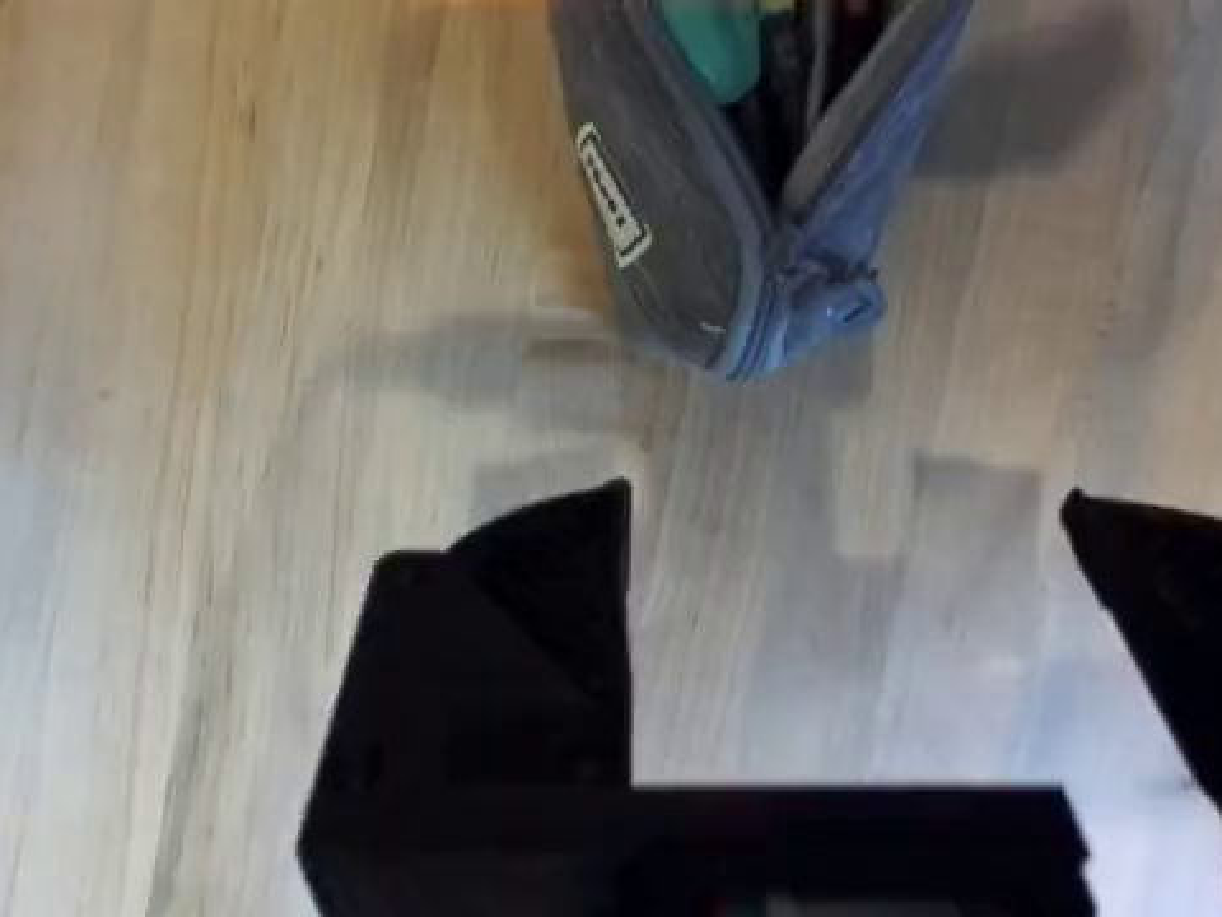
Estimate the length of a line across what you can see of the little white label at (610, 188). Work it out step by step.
Physical size ≈ 3.8 cm
Edge pixels: (587, 127), (637, 257)
Apparent size = sqrt((637 - 587)^2 + (257 - 127)^2) = 139 px
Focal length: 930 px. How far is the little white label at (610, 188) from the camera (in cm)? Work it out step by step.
Distance from the camera = focal length * physical size / apparent size = 930 * 3.8 / 139 = 25.4 cm
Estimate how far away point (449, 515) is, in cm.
30.9
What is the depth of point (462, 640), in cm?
15.2
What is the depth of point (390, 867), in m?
0.12
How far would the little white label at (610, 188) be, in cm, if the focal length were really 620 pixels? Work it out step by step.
Distance from the camera = focal length * physical size / apparent size = 620 * 3.8 / 139 = 16.9 cm
